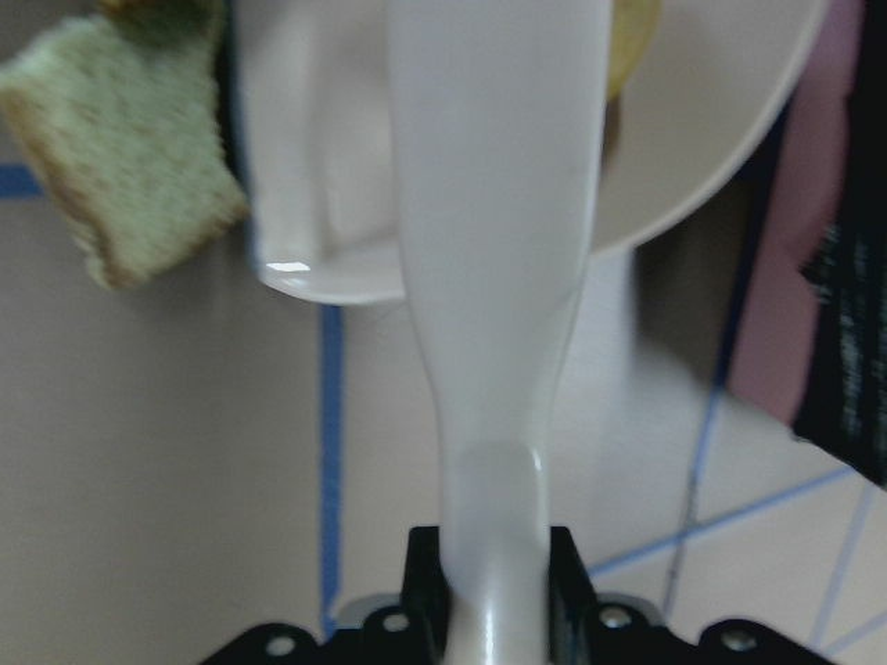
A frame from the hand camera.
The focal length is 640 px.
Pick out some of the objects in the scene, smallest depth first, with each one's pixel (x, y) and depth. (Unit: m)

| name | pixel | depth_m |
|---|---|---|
| bread slice | [115, 119] | 0.185 |
| white plate | [313, 114] | 0.217 |

